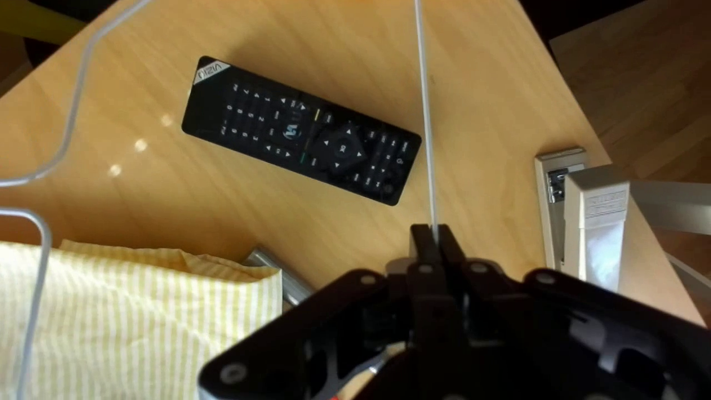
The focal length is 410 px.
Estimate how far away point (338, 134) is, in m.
0.287
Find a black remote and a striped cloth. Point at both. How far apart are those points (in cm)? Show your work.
Black remote: at (250, 114), depth ≈ 28.5 cm
Striped cloth: at (146, 309), depth ≈ 30.9 cm
Gap across the image ≈ 16.6 cm
Depth gap = 30.9 − 28.5 = 2.4 cm
Distance = √(gap across the image² + depth gap²) = √(16.6² + 2.4²) = 16.8 cm
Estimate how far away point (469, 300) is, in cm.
12.0
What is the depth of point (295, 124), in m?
0.287
